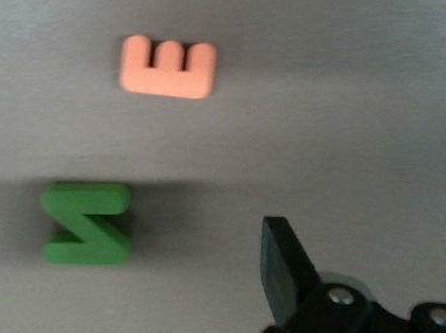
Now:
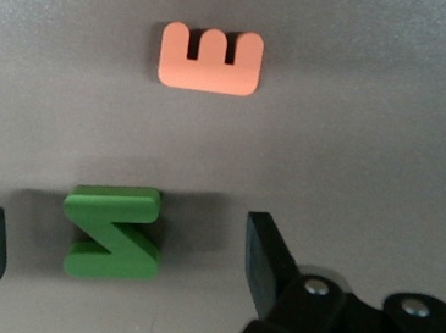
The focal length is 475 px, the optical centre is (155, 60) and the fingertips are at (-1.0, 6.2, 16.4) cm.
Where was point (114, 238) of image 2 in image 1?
[86, 228]
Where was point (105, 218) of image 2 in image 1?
[78, 211]
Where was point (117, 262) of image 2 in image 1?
[91, 250]
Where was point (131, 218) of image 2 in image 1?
[102, 211]
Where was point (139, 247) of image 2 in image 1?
[110, 236]
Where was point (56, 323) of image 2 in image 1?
[38, 308]
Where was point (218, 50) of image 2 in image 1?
[174, 59]
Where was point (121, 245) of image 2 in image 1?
[93, 235]
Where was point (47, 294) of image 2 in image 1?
[28, 280]
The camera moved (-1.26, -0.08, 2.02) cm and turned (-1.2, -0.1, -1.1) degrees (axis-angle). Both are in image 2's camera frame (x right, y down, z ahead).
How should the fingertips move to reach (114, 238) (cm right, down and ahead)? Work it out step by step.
Match in image 1: (86, 228)
Lens distortion: small
With the camera's turn undone = (86, 228) rotated by (1.2, 0.1, 1.1) degrees = (84, 216)
Disparity in x = 84 - 114 = -30 px
Pixels from centre = 84 - 155 = -71 px
Depth = (focal length * move right - pixels from centre * move ahead) / disparity = (475 * (-1.26) - (-71) * 2.02) / (-30) = (-598.5 - (-143.42)) / (-30) = -455.08 / (-30) = 15.2 cm
Right of the camera = (x - centre x) * depth / focal length = (114 - 155) * 15.2 / 475 = -1.3 cm
Down from the camera = (y - centre y) * depth / focal length = (238 - 60) * 15.2 / 475 = 5.7 cm
From the fingertips = (right, down, depth) - fingertips = (-1.3, 5.7, 15.2) - (-1.0, 6.2, 16.4) = (-0.3, -0.5, -1.2) cm
Is that point where the fingertips would close? yes
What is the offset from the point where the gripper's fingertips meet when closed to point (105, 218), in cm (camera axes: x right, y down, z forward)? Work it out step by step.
Match in image 1: (78, 211)
Lens distortion: small
With the camera's turn undone = (78, 211) rotated by (1.2, 0.1, 1.1) degrees = (77, 199)
Disparity in x = 77 - 105 = -28 px
Pixels from centre = 77 - 155 = -78 px
Depth = (focal length * move right - pixels from centre * move ahead) / disparity = (475 * (-1.26) - (-78) * 2.02) / (-28) = (-598.5 - (-157.56)) / (-28) = -440.94 / (-28) = 15.7 cm
Right of the camera = (x - centre x) * depth / focal length = (105 - 155) * 15.7 / 475 = -1.7 cm
Down from the camera = (y - centre y) * depth / focal length = (218 - 60) * 15.7 / 475 = 5.2 cm
From the fingertips = (right, down, depth) - fingertips = (-1.7, 5.2, 15.7) - (-1.0, 6.2, 16.4) = (-0.7, -1.0, -0.7) cm
Is that point where the fingertips would close? maybe
